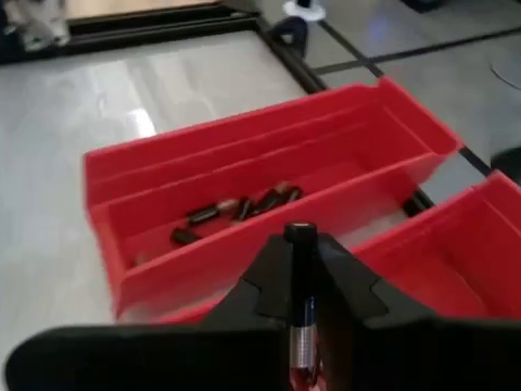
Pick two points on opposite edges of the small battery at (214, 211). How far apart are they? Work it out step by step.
Real size ~ 4.8 cm
Edge pixels: (188, 220), (236, 204)
Size in the image = sqrt((236 - 188)**2 + (220 - 204)**2) = 51 px
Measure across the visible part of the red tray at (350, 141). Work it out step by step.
Real size ~ 30.2 cm
Edge pixels: (98, 240), (457, 148)
Size in the image = sqrt((457 - 98)**2 + (240 - 148)**2) = 371 px
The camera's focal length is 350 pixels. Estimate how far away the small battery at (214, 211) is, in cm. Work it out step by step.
Distance = focal length * real size / size in the image = 350 * 4.8 / 51 = 32.9 cm
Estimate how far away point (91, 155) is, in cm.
24.6
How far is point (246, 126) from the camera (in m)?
0.295
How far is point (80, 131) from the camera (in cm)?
40.5
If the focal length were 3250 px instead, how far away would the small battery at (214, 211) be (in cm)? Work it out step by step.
Distance = focal length * real size / size in the image = 3250 * 4.8 / 51 = 305.9 cm
